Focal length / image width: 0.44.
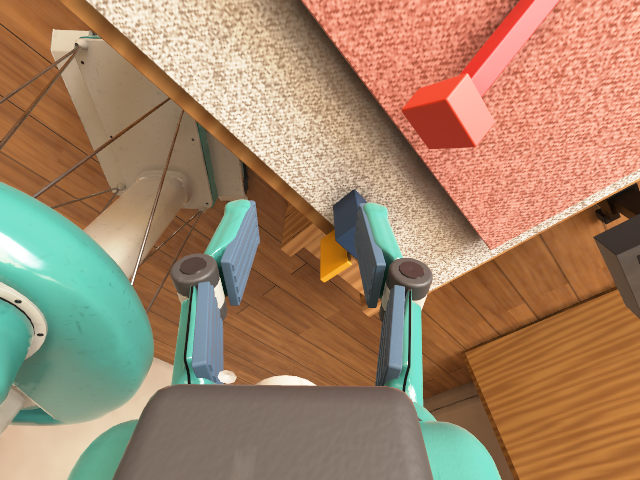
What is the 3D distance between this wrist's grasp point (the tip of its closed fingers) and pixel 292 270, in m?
1.465

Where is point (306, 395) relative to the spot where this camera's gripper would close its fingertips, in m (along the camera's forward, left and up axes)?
(-0.102, -0.005, -0.019)

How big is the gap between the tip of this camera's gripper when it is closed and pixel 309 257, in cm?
139.7

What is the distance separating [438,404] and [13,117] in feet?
9.884

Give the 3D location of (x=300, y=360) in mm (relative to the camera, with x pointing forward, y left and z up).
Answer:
(2109, 139, -859)

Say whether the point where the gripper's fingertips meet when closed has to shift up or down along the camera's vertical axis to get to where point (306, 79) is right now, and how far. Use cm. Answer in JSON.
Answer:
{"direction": "up", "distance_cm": 19.7}

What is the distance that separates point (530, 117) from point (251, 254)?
15.51 inches

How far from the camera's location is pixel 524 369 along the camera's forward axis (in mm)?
1692

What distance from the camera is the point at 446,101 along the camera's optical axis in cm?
23.8

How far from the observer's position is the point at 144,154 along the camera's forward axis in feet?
3.199

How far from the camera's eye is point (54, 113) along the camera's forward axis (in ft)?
3.625

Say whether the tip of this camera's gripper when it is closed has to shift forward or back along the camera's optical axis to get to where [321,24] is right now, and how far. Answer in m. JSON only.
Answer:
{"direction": "forward", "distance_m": 0.167}

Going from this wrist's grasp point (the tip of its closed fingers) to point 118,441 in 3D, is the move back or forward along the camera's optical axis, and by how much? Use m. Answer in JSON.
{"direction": "back", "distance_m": 0.088}

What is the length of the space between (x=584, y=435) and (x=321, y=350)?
139.4cm

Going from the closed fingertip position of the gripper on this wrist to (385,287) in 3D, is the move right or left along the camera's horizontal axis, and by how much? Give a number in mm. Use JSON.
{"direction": "right", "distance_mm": 30}

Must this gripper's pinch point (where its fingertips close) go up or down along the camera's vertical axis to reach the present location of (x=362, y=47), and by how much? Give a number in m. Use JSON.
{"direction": "up", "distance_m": 0.204}

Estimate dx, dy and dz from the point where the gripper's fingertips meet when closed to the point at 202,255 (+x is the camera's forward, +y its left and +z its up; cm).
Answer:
(-3.2, 3.5, -0.6)

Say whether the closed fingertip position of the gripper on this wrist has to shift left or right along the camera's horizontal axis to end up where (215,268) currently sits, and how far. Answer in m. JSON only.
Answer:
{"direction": "left", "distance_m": 0.029}

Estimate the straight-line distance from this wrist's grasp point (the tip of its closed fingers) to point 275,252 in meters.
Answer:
1.392

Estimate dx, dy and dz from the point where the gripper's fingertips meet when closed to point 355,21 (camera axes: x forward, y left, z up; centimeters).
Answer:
(16.5, -4.2, 22.2)
